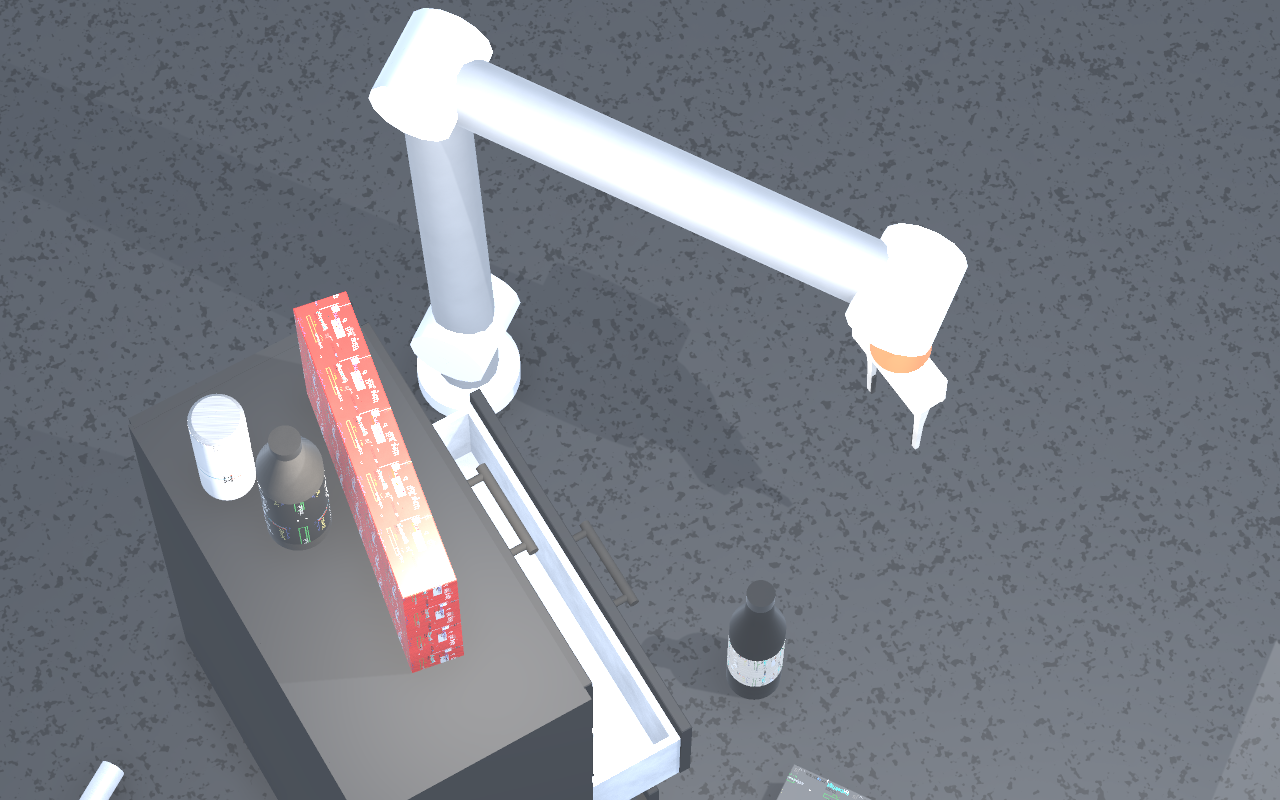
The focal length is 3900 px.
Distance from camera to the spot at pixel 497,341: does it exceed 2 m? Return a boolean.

True

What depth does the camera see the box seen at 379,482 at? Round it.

Roughly 3.5 m

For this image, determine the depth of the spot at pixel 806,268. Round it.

Roughly 3.7 m

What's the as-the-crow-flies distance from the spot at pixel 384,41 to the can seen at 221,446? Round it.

Roughly 1.1 m

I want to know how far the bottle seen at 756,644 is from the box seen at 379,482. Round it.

Roughly 0.7 m

